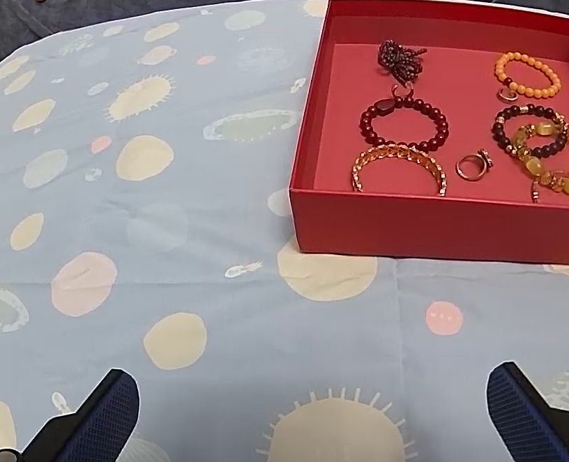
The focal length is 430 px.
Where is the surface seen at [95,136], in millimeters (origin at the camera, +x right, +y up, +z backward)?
(-164, 82, -340)

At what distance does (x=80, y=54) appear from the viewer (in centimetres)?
46.2

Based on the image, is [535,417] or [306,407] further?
[306,407]

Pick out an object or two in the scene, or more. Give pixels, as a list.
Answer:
- ring (472, 164)

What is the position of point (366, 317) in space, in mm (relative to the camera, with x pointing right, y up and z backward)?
(41, -43, -210)

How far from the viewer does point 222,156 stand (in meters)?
0.297

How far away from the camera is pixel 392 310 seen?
211mm

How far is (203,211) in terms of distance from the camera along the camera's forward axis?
268 mm

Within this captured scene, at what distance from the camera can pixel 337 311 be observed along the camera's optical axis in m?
0.215

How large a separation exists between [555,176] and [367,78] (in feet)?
0.556

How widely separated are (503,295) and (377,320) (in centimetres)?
7.1

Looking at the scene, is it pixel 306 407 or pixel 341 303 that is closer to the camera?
pixel 306 407

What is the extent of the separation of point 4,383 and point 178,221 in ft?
0.507

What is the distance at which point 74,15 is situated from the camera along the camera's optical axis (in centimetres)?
86.8

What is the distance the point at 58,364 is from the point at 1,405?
1.97 inches

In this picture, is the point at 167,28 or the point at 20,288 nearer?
the point at 20,288

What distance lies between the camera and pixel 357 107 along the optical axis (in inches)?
12.28

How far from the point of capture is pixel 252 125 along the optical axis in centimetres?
31.5
